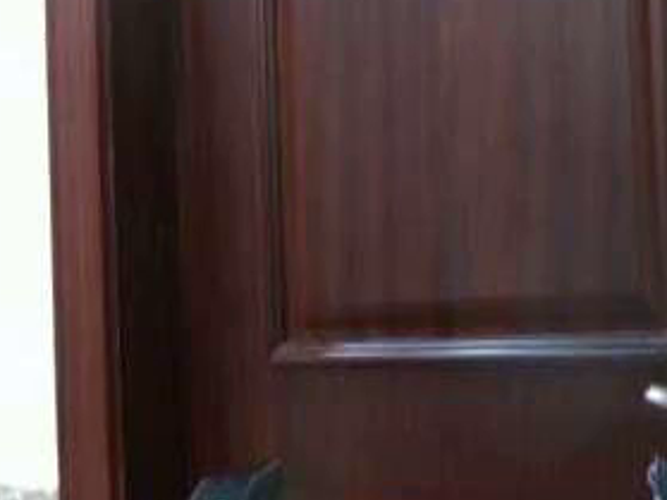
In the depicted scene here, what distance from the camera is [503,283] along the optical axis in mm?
703

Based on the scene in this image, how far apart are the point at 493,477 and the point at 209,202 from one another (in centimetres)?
38.2

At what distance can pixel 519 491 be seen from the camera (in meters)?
0.694

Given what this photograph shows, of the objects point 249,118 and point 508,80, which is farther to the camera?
point 249,118

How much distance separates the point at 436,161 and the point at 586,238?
0.510ft

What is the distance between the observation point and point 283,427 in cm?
82.7

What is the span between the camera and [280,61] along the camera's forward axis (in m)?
0.831

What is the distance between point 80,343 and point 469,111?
427 mm

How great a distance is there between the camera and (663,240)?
0.627 meters

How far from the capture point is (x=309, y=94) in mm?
812

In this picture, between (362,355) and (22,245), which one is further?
(22,245)

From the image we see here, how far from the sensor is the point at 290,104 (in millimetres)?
824

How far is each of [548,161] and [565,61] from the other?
68 millimetres

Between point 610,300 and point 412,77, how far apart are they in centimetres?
24.8

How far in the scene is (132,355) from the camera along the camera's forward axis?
0.836 m

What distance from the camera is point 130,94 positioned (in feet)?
2.770

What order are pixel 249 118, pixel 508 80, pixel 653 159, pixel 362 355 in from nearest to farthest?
pixel 653 159 < pixel 508 80 < pixel 362 355 < pixel 249 118

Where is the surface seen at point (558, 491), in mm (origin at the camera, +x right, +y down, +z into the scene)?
(200, 161, 676)

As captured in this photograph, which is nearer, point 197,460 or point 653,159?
point 653,159

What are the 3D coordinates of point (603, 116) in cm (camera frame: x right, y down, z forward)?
(23.6, -8.8, 65.3)

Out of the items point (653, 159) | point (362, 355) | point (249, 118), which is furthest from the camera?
point (249, 118)

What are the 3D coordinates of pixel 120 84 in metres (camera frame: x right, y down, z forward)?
(-0.216, -0.128, 0.834)

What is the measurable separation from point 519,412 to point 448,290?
108 millimetres
